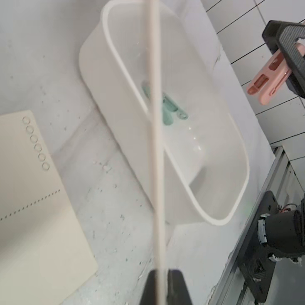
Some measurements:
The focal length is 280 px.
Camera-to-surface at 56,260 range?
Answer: around 22.3 cm
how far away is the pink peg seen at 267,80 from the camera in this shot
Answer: around 25.1 cm
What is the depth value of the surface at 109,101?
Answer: around 27.3 cm
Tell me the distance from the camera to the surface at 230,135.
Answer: around 38.1 cm
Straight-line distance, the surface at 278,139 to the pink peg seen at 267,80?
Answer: around 48.0 cm
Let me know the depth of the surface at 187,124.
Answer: around 39.6 cm
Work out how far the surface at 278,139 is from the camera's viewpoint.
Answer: around 68.4 cm
